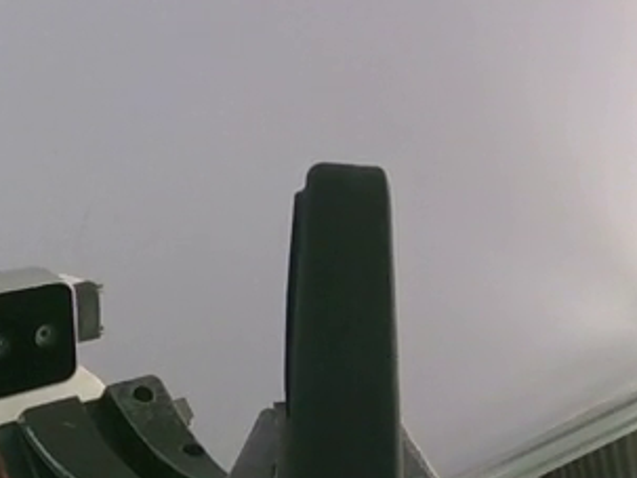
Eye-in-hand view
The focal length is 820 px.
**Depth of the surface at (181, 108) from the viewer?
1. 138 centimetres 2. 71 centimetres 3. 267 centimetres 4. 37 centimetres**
2

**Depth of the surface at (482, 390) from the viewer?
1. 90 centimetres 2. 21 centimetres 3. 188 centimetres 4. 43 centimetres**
1

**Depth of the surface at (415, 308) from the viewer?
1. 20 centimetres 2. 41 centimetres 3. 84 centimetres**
3

